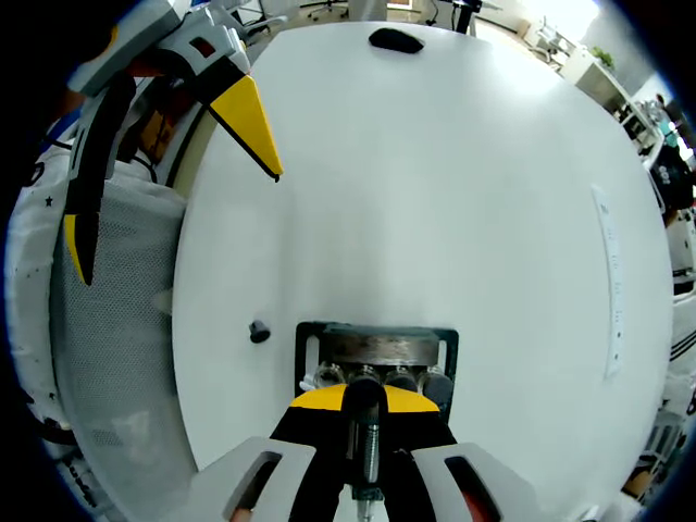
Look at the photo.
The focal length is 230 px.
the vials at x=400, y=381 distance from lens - 12.7 centimetres
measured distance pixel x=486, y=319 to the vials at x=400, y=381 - 11.4 centimetres
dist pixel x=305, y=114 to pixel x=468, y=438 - 40.4 centimetres
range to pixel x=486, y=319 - 18.8 centimetres
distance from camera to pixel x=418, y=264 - 19.7 centimetres
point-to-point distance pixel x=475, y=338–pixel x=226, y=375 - 24.1 centimetres
